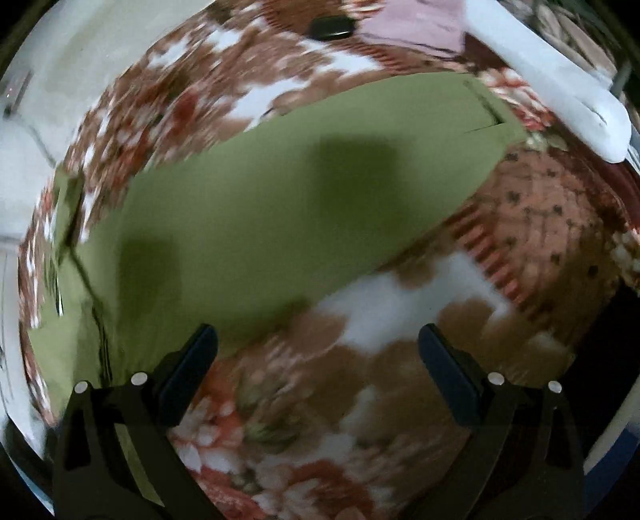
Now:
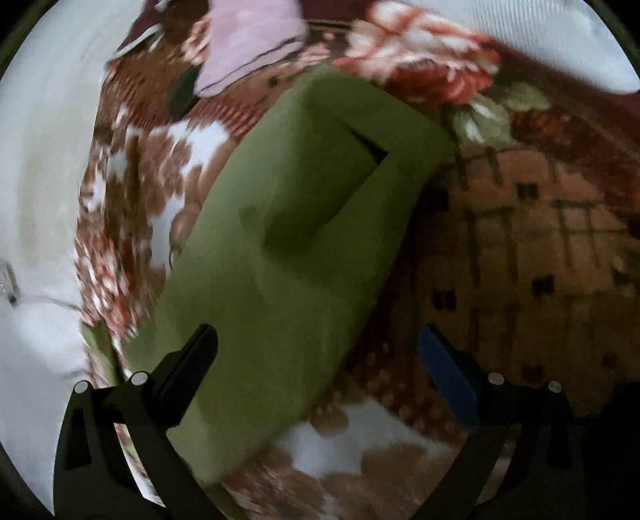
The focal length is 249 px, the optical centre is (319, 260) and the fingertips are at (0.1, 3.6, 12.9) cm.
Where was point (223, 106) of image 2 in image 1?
[377, 52]
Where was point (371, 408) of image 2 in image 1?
[457, 258]
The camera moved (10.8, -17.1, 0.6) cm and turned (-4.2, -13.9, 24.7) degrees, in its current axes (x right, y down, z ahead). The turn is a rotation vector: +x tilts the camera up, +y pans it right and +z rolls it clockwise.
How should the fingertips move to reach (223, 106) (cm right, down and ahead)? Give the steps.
In image 1: (377, 52)
Lens distortion: too large to triangulate
Depth by eye ≈ 21.5 cm
Right of the camera ≈ -10.4 cm
Down from the camera ≈ -16.6 cm
Offset = (right, down, depth) − fingertips = (-10.4, -16.6, 21.5) − (0.1, 3.6, 12.9) = (-10.5, -20.2, 8.6) cm
Would the fingertips close on that exact spot? no
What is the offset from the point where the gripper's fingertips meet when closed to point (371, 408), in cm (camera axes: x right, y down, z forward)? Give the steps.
In image 1: (457, 258)
Lens distortion: too large to triangulate
Depth by eye ≈ 14.5 cm
Right of the camera ≈ 3.5 cm
Down from the camera ≈ 10.1 cm
Offset = (right, down, depth) − fingertips = (3.5, 10.1, 14.5) − (0.1, 3.6, 12.9) = (3.4, 6.5, 1.6) cm
Would the fingertips close on that exact spot? no
